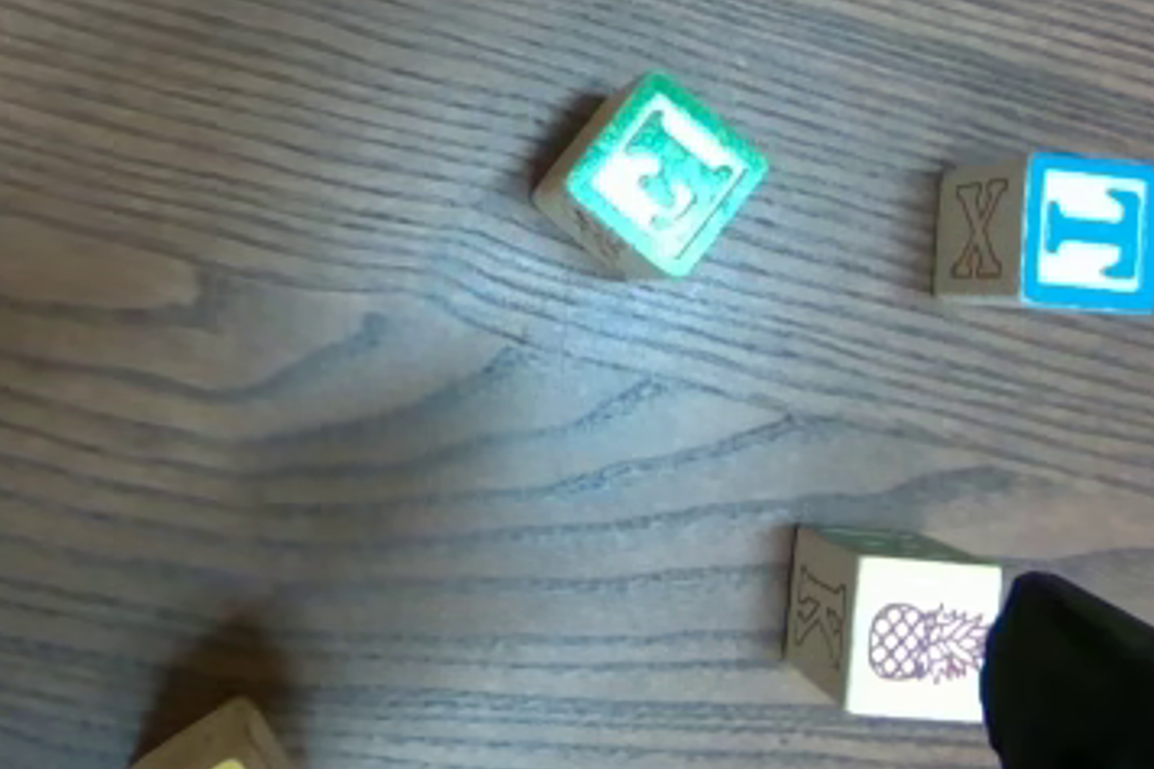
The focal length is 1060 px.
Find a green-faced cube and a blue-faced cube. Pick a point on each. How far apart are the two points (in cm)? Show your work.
Green-faced cube: pixel (653, 180), depth ≈ 20.2 cm
Blue-faced cube: pixel (1048, 219), depth ≈ 20.9 cm
Gap across the image ≈ 8.1 cm
Depth gap = 20.9 - 20.2 = 0.7 cm
Total distance = √(gap across the image² + depth gap²) = √(8.1² + 0.7²) = 8.1 cm
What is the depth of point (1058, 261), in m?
0.209
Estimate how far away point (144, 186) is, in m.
0.222
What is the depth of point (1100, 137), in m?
0.244
